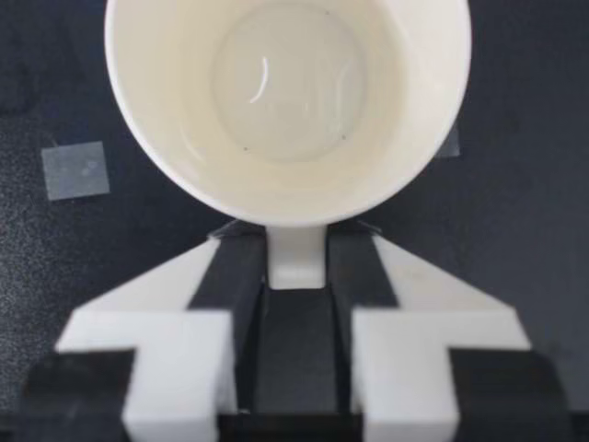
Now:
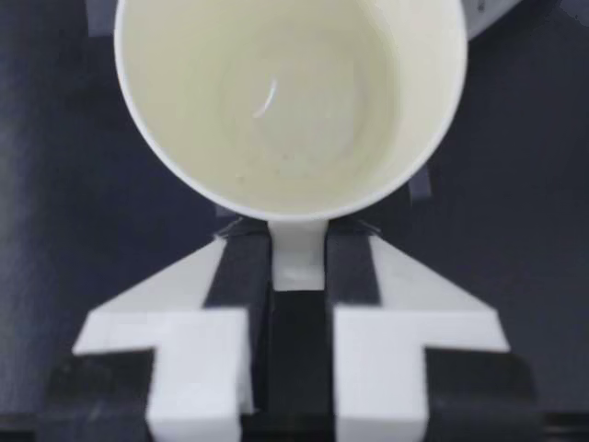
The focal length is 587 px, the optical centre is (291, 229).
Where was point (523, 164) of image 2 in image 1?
out of view
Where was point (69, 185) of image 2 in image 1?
out of view
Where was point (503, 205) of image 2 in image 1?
out of view
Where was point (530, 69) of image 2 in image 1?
out of view
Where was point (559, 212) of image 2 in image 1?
out of view
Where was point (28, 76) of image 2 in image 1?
out of view
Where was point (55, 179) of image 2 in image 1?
out of view
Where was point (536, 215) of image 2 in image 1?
out of view
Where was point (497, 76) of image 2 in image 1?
out of view
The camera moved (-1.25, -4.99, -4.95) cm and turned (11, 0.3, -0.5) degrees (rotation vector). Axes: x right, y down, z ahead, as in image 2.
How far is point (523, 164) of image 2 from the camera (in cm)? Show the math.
Match in image 1: out of view, so can't triangulate
Estimated depth ≈ 27.1 cm
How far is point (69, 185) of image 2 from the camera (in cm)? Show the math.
Match in image 1: out of view, so can't triangulate
Estimated depth ≈ 26.5 cm
